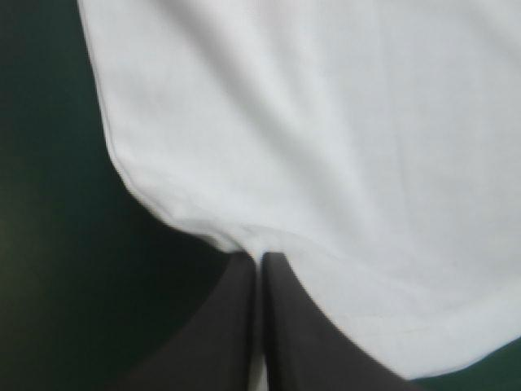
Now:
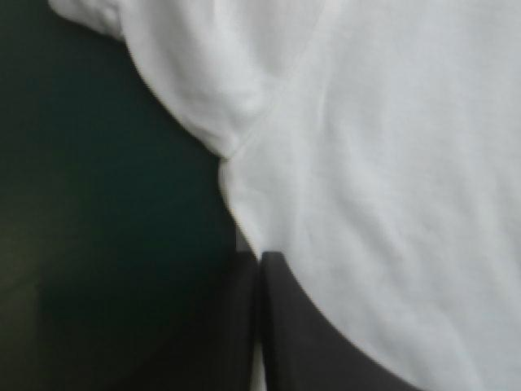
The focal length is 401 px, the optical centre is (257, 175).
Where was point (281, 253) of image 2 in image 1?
moved
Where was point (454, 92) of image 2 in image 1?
out of view
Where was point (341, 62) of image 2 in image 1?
out of view
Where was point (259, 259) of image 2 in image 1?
on the gripper
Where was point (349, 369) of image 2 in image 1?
on the gripper
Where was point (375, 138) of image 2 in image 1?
out of view
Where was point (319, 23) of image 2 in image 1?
out of view
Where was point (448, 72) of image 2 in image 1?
out of view
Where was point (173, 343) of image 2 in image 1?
on the gripper
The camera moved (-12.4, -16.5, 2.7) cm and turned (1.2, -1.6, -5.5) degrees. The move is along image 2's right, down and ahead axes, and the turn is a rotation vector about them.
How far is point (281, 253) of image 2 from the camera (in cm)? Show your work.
In image 1: it moved, so can't triangulate
Depth by eye ≈ 11.4 cm
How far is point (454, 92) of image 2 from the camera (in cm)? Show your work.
In image 1: out of view, so can't triangulate
Depth by eye ≈ 13.3 cm
